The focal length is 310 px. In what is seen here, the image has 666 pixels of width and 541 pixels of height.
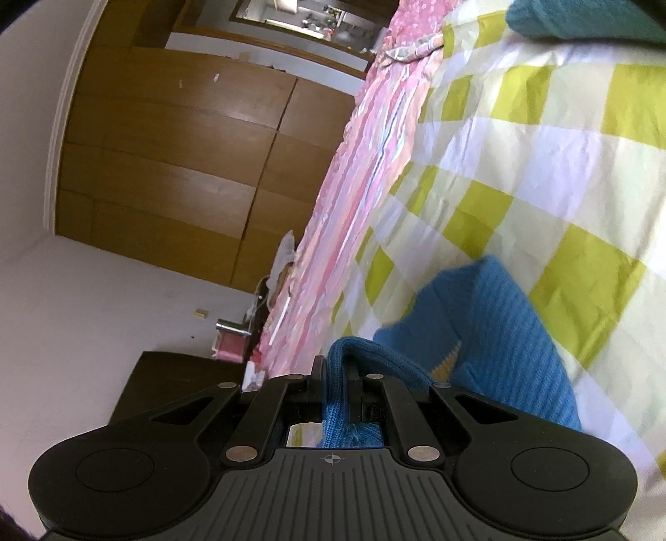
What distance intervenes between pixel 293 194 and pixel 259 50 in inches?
55.46

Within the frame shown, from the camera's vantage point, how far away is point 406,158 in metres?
0.41

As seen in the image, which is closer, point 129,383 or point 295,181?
point 129,383

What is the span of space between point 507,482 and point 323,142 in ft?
7.49

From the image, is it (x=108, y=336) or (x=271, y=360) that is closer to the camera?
(x=271, y=360)

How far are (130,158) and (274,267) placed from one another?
153.6 centimetres

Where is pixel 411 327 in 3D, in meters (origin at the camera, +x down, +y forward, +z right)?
(0.032, 0.248, 0.063)

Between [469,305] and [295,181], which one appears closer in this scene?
[469,305]

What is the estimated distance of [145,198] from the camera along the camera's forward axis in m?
2.05

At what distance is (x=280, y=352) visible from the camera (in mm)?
1002

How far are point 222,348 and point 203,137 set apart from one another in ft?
4.87

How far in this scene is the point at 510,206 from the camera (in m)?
0.19

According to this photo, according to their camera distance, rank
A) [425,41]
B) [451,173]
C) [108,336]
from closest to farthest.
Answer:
1. [451,173]
2. [425,41]
3. [108,336]

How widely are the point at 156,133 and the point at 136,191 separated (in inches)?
19.12

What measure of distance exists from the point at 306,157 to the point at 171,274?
56.52 inches

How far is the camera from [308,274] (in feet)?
2.96

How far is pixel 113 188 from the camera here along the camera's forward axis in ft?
6.41

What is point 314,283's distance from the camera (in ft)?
2.56

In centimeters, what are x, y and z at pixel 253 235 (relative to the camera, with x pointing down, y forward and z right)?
(-40.5, 232.4, -62.0)

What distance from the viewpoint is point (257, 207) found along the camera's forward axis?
2222 mm

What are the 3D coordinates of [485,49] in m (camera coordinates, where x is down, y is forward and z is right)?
(-0.258, 0.231, 0.165)

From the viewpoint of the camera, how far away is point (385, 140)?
0.53 metres

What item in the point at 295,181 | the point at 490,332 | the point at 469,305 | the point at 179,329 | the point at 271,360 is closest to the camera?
the point at 490,332
